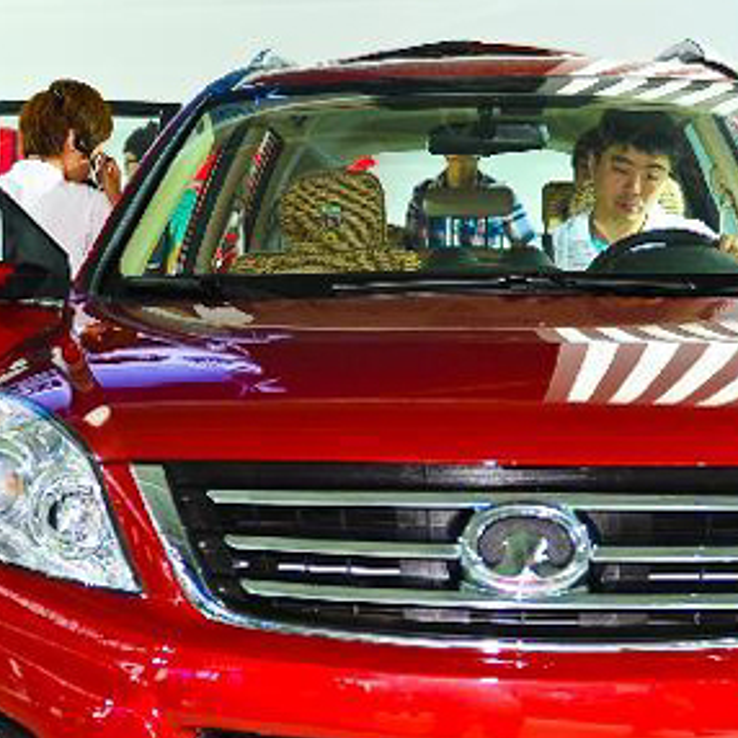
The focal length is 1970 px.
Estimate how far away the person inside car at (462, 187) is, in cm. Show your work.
Edges: (405, 225), (534, 225)
Physical size ≈ 20.3 cm
Size in pixels = 534 - 405 = 129 px
Depth = focal length × physical size / size in pixels = 1970 × 20.3 / 129 = 310.0 cm
